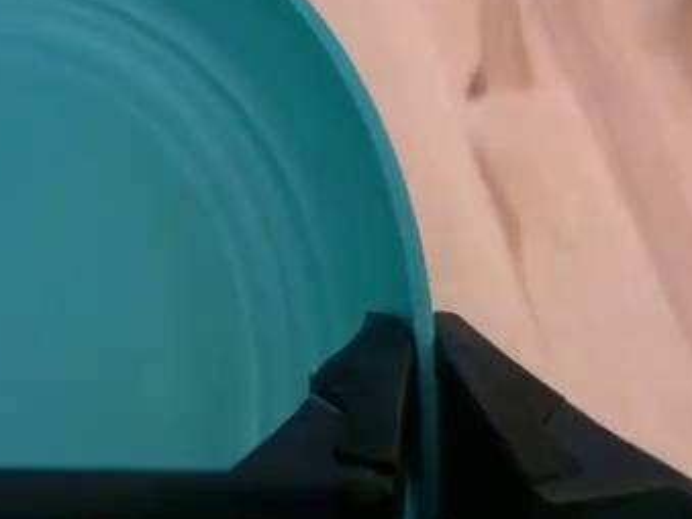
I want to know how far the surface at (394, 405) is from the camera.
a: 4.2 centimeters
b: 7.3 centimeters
b

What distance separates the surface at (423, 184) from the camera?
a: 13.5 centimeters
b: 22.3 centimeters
b

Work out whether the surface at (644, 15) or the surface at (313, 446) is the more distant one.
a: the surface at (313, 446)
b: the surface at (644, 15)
b

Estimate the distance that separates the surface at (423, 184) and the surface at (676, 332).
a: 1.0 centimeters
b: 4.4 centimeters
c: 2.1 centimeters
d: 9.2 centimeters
d

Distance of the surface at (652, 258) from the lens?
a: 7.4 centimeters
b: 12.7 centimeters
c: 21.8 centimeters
c

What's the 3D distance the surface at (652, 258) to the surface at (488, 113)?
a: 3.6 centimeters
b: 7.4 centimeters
b

